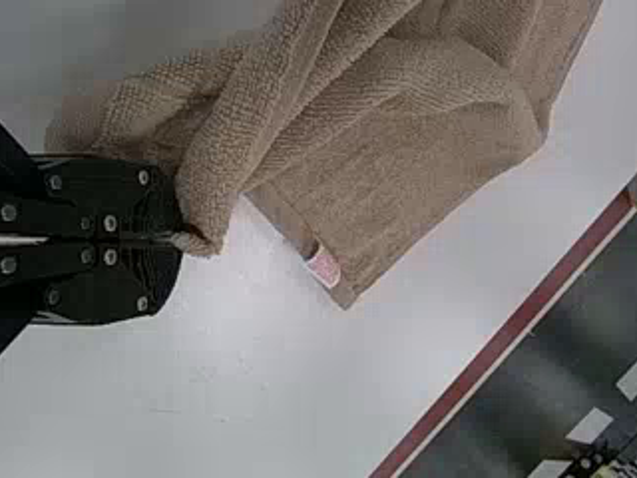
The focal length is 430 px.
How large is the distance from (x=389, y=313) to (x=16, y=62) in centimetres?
29.3

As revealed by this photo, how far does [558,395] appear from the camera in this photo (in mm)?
4184

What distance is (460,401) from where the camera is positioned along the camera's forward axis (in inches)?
112.57

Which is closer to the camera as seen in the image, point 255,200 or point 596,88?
point 255,200

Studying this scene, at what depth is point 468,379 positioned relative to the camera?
271.9cm

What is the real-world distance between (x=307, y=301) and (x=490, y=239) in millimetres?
182

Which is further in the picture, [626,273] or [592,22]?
[626,273]

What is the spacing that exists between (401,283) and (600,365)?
5182 mm

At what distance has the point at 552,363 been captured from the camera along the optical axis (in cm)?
350.5

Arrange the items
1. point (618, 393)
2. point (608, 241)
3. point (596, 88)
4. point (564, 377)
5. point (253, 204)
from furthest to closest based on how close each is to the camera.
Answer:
point (618, 393)
point (564, 377)
point (608, 241)
point (596, 88)
point (253, 204)

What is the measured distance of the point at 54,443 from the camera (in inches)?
10.91

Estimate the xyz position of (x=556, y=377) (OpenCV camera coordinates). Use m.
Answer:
(2.123, 1.235, 3.775)

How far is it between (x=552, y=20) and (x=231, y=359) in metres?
0.322

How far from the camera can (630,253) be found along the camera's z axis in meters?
3.059

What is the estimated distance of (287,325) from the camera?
0.314 m

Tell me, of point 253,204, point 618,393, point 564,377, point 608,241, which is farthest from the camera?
point 618,393

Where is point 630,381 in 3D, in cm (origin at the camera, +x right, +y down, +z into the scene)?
(434.1, 198.5, 585.0)

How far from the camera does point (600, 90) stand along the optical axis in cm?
35.1

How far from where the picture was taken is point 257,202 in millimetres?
266

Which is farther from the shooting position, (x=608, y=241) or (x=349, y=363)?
(x=608, y=241)

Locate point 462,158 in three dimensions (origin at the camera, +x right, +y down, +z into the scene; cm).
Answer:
(10.5, -5.9, 31.1)

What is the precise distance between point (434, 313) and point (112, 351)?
0.267m

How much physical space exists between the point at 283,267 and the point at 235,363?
0.080 m
